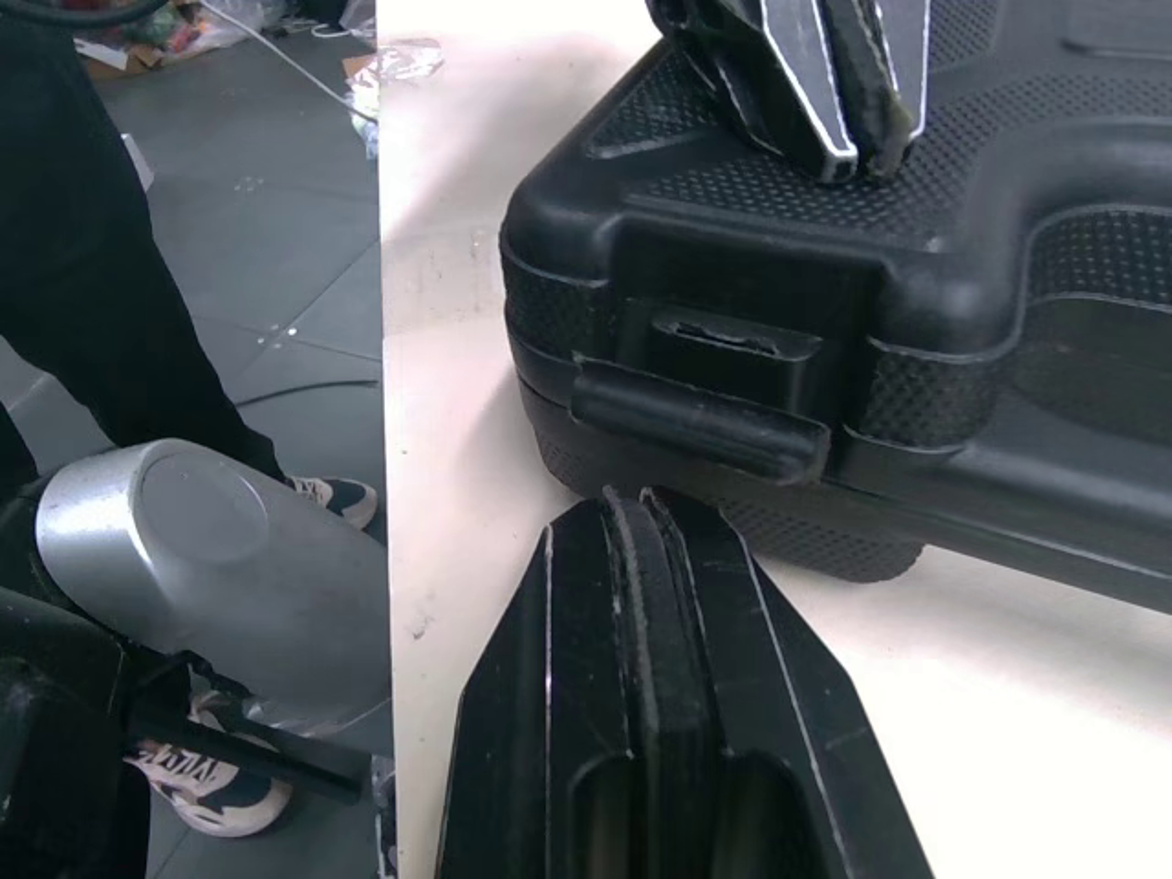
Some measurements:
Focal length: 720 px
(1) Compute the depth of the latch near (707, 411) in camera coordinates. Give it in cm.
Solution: I'd estimate 8.6 cm.
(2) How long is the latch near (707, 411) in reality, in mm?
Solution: I make the latch near (707, 411) about 33 mm.
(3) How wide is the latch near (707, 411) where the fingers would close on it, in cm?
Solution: Looks like 1.7 cm.
